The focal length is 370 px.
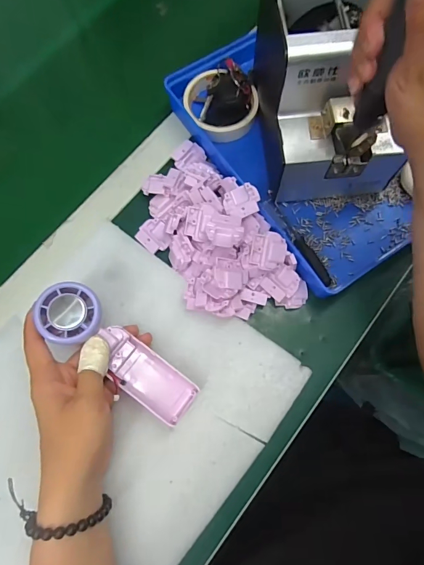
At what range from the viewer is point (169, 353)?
0.376m

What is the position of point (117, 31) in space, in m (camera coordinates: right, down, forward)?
(-0.157, -0.417, 0.618)

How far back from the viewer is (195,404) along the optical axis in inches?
14.44

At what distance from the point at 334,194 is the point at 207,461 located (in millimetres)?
315

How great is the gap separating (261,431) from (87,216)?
0.985ft

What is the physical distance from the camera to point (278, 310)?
399 millimetres

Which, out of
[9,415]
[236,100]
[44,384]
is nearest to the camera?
[44,384]

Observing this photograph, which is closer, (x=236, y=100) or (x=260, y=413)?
(x=260, y=413)

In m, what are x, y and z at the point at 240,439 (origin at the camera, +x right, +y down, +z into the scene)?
(0.028, 0.151, 0.358)

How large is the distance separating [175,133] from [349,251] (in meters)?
0.254

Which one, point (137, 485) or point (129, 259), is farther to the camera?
point (129, 259)

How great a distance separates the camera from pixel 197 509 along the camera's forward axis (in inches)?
13.46

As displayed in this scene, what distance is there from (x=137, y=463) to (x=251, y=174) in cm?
33.5

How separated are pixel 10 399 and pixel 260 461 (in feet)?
0.872

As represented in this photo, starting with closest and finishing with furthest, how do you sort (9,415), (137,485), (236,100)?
1. (137,485)
2. (9,415)
3. (236,100)

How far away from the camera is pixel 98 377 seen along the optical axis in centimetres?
31.7

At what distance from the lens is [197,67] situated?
1.461 ft

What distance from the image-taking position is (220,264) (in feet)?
1.248

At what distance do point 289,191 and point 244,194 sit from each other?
6.2 centimetres

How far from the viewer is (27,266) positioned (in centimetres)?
41.3

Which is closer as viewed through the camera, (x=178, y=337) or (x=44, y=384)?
(x=44, y=384)

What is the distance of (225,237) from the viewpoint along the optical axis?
0.377m

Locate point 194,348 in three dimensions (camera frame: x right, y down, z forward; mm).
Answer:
(-18, 67, 378)
